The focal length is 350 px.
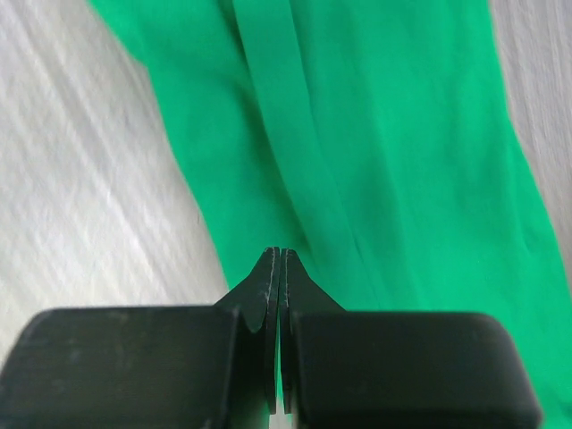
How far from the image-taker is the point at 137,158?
168 millimetres

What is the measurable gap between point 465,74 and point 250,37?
120 millimetres

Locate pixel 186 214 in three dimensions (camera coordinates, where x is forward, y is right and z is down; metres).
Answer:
(0.178, -0.051, 0.000)

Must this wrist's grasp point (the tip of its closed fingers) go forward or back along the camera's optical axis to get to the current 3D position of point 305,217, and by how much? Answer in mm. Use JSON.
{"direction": "forward", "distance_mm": 28}

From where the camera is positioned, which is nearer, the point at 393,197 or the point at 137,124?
the point at 137,124

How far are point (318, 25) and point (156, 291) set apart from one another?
0.16 meters

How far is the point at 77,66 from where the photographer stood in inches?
6.09

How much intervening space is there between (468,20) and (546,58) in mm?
58

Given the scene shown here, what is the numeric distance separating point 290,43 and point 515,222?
0.17 metres

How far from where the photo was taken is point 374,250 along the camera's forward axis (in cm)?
19.4

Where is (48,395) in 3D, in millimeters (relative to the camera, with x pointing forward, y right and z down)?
(29, -20, 15)

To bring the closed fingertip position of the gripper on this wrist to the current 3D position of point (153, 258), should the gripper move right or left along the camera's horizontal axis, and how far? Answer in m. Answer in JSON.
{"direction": "left", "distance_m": 0.066}

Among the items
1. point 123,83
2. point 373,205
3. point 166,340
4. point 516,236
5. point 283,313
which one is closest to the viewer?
point 166,340

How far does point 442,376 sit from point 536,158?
23.6 cm

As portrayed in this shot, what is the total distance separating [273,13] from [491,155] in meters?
0.14

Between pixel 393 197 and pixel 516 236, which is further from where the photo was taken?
pixel 516 236

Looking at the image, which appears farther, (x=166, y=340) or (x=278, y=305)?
(x=278, y=305)

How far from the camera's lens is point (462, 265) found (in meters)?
0.21

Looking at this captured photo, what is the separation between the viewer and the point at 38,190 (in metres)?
0.16

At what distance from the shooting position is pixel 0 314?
0.557 ft

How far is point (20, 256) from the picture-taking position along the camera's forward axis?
166 millimetres

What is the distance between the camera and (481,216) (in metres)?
0.21

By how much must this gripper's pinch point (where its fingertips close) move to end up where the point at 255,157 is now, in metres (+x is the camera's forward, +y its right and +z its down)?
(0.016, -0.012, -0.045)

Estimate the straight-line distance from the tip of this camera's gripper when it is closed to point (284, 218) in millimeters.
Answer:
32

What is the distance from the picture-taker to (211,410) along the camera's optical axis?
31 mm

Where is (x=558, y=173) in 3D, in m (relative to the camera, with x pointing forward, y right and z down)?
(0.219, 0.172, -0.026)

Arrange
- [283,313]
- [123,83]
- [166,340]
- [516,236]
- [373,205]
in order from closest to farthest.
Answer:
1. [166,340]
2. [283,313]
3. [123,83]
4. [373,205]
5. [516,236]
